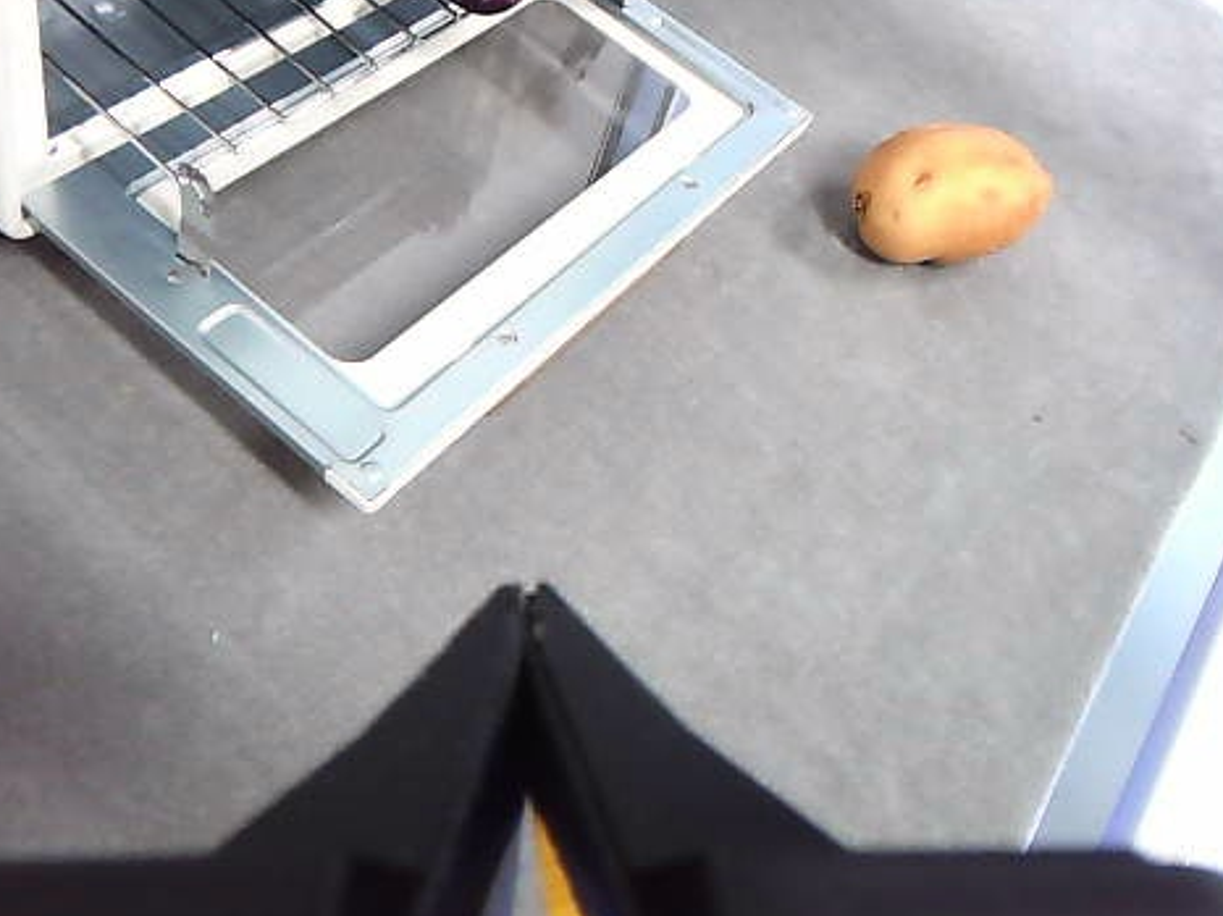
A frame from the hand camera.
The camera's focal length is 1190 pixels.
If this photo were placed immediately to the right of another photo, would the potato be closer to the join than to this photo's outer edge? no
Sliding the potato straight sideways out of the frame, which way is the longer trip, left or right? left
